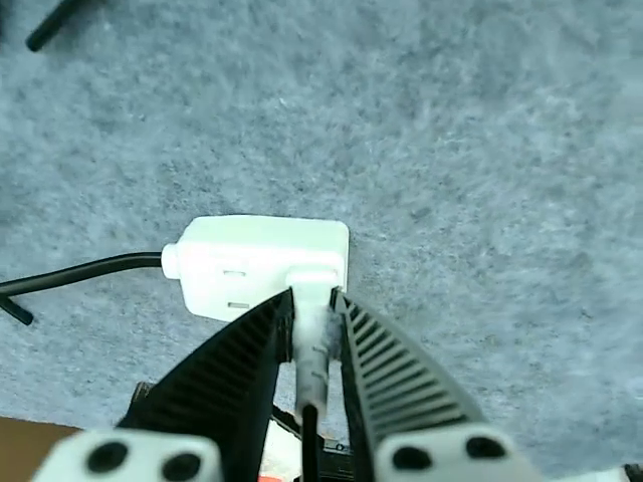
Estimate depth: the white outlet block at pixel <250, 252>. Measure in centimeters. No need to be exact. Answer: 14cm
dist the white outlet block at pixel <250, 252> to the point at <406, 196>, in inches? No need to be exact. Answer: 2in
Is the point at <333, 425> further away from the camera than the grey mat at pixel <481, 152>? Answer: yes
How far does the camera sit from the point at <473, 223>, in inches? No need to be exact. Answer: 5in
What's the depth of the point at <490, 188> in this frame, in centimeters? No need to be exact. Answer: 12cm
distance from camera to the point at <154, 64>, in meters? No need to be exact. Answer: 0.11m
